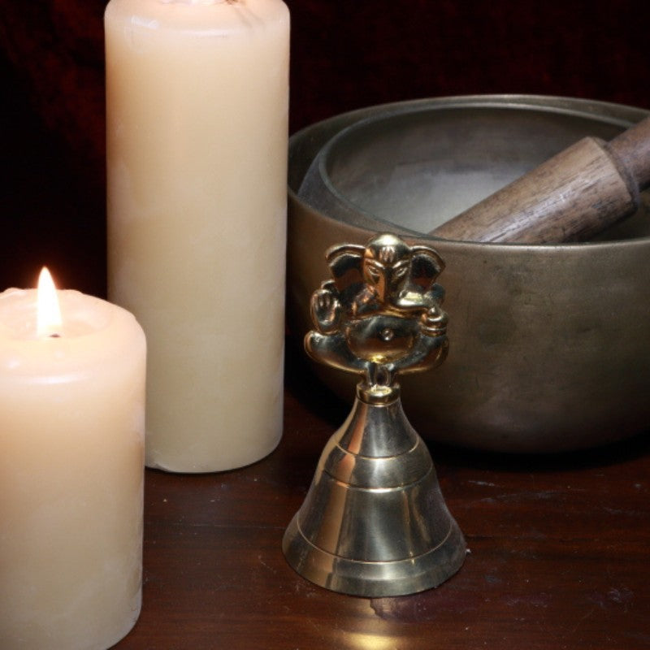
Camera-to-ganesh figure range? [centimeters] 76.5 centimetres
How far does the camera sit from the bell body? [centimeters] 77.6 centimetres
I'm curious how long the brass bell is. [centimeters] 12.4 centimetres
need width of the ganesh figure
[centimeters] 4.6 centimetres
Determine whether the bell body is wider than 3.6 centimetres. Yes or no? yes
What is the longest measurement of the candle flame? [centimeters] 2.2 centimetres
Give your best guess for how wide the candle flame is. [centimeters] 0.7 centimetres
